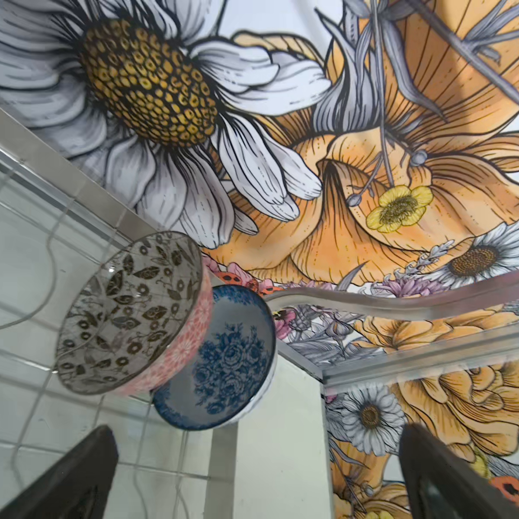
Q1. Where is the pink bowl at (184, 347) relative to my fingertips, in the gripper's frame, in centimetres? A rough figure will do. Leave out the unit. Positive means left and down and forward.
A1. [4, 3, 7]

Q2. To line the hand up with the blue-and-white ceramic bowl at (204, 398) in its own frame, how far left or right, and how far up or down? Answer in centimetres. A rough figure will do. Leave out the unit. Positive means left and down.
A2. [5, 12]

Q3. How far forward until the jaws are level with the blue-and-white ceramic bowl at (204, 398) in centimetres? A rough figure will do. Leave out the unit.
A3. 12

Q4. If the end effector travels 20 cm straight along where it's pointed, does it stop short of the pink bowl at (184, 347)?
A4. no

